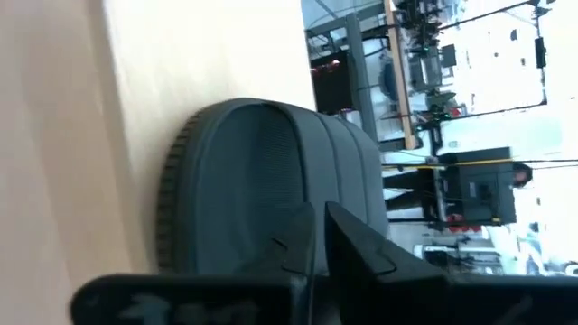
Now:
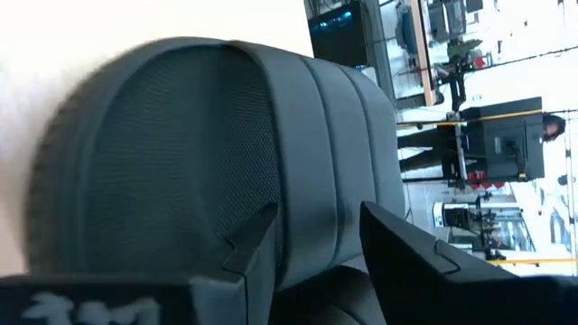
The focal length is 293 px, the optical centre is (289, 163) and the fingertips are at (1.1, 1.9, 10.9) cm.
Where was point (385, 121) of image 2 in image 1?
[371, 163]
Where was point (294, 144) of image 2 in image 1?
[314, 178]
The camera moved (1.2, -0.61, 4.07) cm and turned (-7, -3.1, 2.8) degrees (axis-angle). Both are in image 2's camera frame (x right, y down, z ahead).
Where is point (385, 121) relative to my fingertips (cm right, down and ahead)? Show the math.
Same point in image 1: (371, 163)
Lens distortion: small
With the camera's turn undone = (371, 163) rotated by (7, 3.1, -2.8) degrees = (388, 122)
Parallax in x = 388 − 385 = 3 px, too small to triangulate
Estimated depth ≈ 14.0 cm
Right of the camera = (x − centre x) × depth ÷ focal length = (385 − 289) × 14.0 ÷ 293 = 4.6 cm
Down from the camera = (y − centre y) × depth ÷ focal length = (121 − 163) × 14.0 ÷ 293 = -2.0 cm
Offset = (right, down, depth) − fingertips = (4.6, -2.0, 14.0) − (1.1, 1.9, 10.9) = (3.5, -3.9, 3.1) cm
Between the fingers? no
